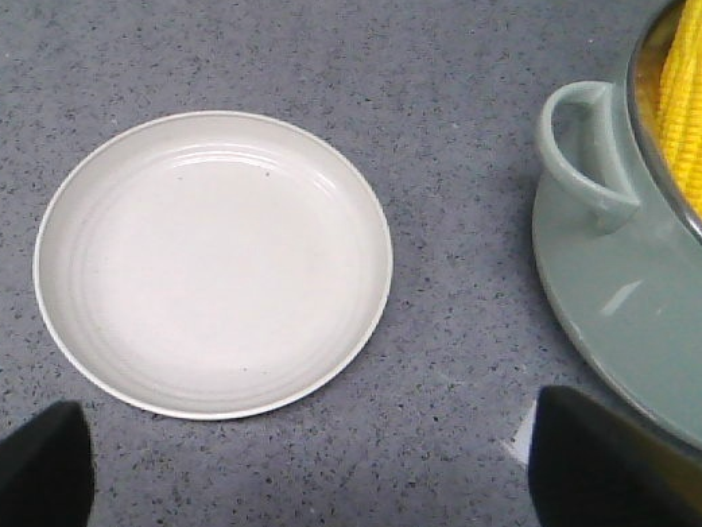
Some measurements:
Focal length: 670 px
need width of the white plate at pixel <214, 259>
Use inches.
I'd say 7.6 inches.
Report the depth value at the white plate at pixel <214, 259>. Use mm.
Around 391 millimetres.
